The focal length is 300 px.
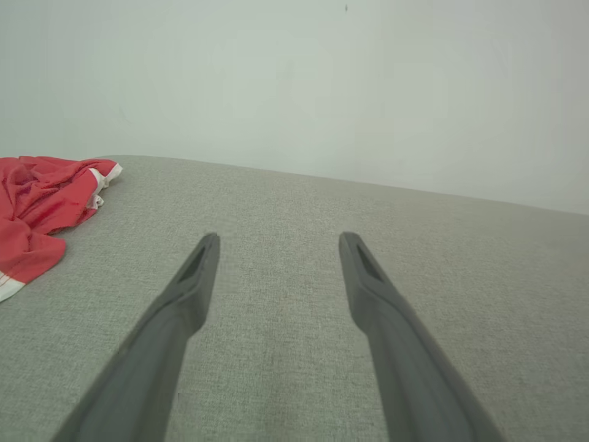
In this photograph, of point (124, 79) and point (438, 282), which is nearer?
point (438, 282)

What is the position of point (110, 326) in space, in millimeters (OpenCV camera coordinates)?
(-125, 72, 187)

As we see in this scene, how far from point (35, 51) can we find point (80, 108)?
0.117 metres

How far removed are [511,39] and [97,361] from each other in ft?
2.432

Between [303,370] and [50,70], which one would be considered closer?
[303,370]

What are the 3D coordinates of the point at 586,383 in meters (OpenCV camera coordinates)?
(0.214, 0.119, 0.208)

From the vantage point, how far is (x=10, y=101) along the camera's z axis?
0.533 meters

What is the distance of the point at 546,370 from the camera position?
21.2 cm

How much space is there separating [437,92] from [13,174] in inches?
25.64

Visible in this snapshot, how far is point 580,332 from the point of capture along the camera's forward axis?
24.5 cm

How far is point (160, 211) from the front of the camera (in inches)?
11.98

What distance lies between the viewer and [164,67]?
0.527 meters

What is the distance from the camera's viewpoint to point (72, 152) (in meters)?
0.587

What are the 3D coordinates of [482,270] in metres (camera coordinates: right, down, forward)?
(0.186, 0.049, 0.295)

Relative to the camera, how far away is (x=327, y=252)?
282 millimetres

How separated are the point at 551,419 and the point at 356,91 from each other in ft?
1.745

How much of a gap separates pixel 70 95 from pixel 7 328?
0.536m

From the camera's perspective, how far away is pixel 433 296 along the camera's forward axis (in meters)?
0.253

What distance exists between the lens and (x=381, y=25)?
0.515 metres

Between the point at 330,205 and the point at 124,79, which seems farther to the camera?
the point at 124,79

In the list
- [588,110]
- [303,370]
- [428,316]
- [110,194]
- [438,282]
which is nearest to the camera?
[303,370]

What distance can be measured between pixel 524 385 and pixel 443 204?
27.6 cm

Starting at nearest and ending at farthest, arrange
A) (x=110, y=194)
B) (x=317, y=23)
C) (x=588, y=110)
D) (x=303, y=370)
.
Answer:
1. (x=303, y=370)
2. (x=110, y=194)
3. (x=317, y=23)
4. (x=588, y=110)
